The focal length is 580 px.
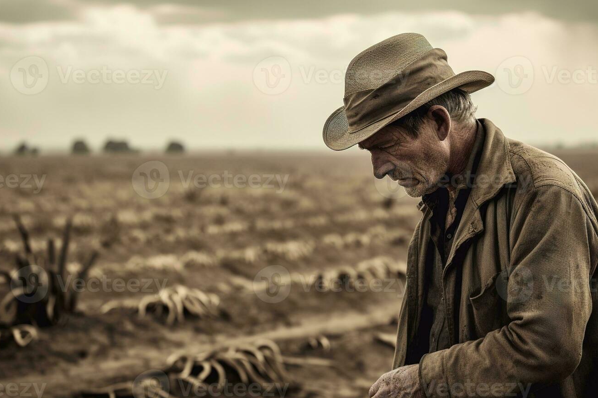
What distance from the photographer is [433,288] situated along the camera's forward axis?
236 cm

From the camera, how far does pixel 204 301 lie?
7470mm

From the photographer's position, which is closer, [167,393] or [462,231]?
[462,231]

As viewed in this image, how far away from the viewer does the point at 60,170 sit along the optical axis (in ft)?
89.3

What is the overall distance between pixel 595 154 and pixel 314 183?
2098 inches

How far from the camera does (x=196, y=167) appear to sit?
124 ft

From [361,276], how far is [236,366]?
3.99 metres

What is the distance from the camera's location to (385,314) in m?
7.94

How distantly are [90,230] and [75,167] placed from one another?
20326mm

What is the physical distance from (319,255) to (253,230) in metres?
2.46

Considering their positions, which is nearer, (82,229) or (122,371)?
(122,371)

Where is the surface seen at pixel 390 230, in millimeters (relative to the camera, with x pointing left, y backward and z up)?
(-2157, -13654, -731)

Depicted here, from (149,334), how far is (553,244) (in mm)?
5672

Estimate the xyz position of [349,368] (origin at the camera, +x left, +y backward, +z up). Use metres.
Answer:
(-0.54, -6.16, -1.79)

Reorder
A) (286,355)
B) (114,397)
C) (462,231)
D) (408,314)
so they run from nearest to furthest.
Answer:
(462,231) → (408,314) → (114,397) → (286,355)

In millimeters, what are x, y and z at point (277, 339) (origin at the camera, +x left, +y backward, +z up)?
(248, -6797, -1644)

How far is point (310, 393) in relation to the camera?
553 cm

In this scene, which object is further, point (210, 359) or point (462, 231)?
point (210, 359)

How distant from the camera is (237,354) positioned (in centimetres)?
568

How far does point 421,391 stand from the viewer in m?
1.89

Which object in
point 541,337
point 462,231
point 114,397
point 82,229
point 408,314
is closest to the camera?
point 541,337

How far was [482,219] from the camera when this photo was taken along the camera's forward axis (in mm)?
1958

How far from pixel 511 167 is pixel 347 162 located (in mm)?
63047
